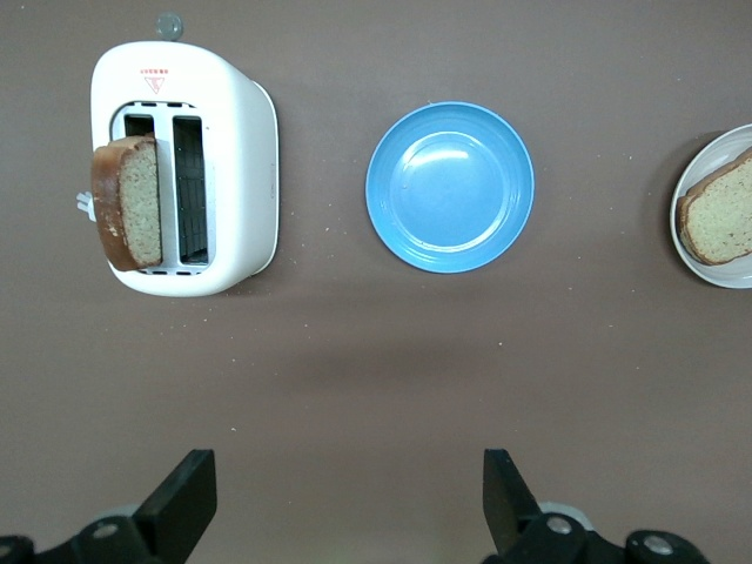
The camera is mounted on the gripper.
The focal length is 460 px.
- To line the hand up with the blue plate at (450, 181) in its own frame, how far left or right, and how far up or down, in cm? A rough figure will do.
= right: 9; up: 16
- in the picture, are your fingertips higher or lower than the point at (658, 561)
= Higher.
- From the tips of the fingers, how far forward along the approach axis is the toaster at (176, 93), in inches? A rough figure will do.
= 9
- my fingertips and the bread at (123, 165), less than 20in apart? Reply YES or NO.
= YES.
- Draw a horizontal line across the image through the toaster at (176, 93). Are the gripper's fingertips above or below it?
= Below.
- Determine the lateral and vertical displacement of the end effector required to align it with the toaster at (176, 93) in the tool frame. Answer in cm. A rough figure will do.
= left: 16; up: 21
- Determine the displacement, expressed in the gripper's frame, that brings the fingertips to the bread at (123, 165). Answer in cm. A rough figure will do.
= left: 18; up: 14; forward: 19
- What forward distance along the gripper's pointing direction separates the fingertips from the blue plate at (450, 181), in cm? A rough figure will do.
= 40
